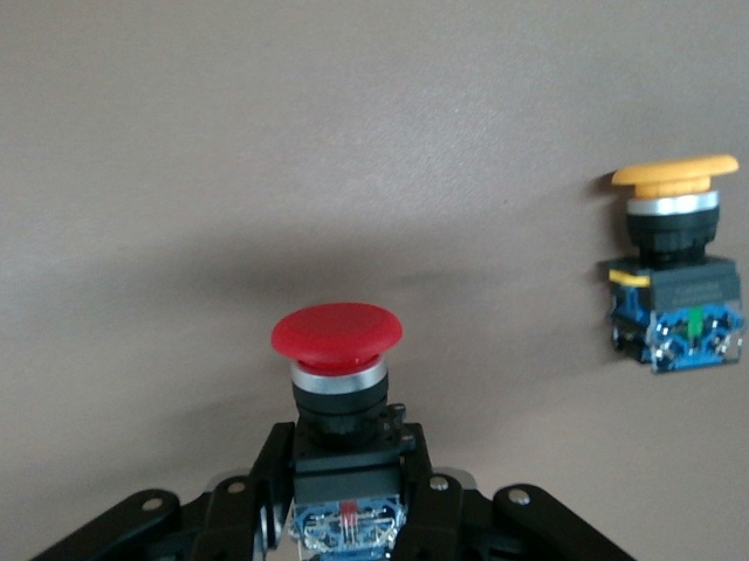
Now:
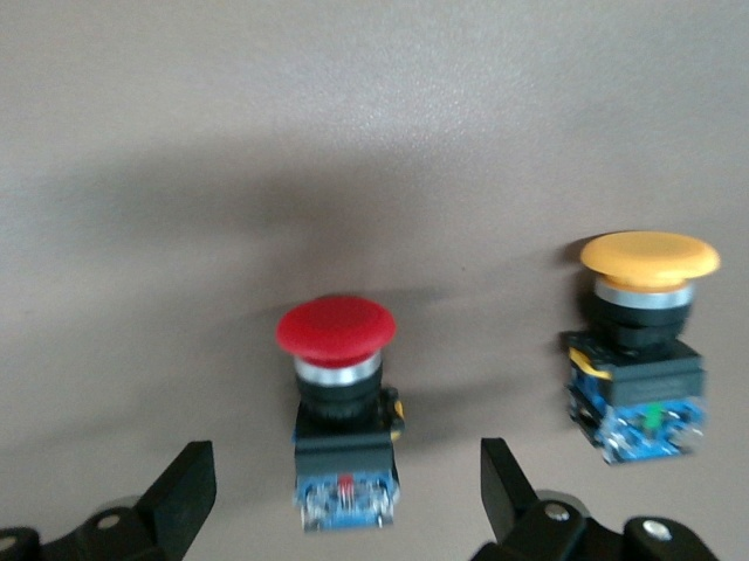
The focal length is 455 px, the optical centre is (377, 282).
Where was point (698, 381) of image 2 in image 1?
[735, 284]
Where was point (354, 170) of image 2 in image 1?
[405, 113]
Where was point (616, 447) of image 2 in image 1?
[661, 357]
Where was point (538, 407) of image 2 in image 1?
[583, 337]
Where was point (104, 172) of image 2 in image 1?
[195, 120]
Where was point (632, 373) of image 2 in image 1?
[670, 277]
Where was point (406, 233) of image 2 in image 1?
[452, 168]
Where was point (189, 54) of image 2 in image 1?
[269, 20]
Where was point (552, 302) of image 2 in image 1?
[588, 231]
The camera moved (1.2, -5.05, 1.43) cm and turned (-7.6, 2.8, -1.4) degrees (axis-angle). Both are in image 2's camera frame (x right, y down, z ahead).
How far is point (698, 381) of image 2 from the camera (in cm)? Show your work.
In image 1: (735, 284)
Lens distortion: small
Without the rotation = (735, 284) rotated by (7.6, -2.8, 1.4) degrees = (703, 233)
Disparity in y = 233 − 381 = -148 px
Pixels from centre = 233 − 282 = -49 px
Depth = (focal length × move down − pixels from centre × move ahead) ÷ disparity = (455 × (-5.05) − (-49) × 1.43) ÷ (-148) = (-2297.75 − (-70.07)) ÷ (-148) = -2227.68 ÷ (-148) = 15.1 cm
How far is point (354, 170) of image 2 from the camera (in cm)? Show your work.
In image 1: (405, 113)
Lens distortion: small
Without the rotation = (405, 113) rotated by (7.6, -2.8, 1.4) degrees = (389, 41)
Disparity in y = 41 − 170 = -129 px
Pixels from centre = 41 − 282 = -241 px
Depth = (focal length × move down − pixels from centre × move ahead) ÷ disparity = (455 × (-5.05) − (-241) × 1.43) ÷ (-129) = (-2297.75 − (-344.63)) ÷ (-129) = -1953.12 ÷ (-129) = 15.1 cm
